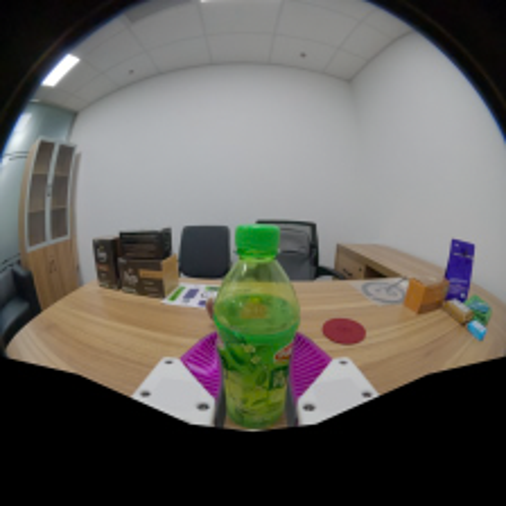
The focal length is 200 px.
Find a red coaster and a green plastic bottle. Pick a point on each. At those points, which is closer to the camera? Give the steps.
Red coaster: at (342, 330), depth ≈ 32.5 cm
Green plastic bottle: at (256, 312), depth ≈ 9.4 cm
Depths: 9.4 < 32.5
Closer to the camera: green plastic bottle
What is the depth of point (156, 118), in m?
1.39
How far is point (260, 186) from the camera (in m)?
1.58
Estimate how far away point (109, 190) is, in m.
1.51
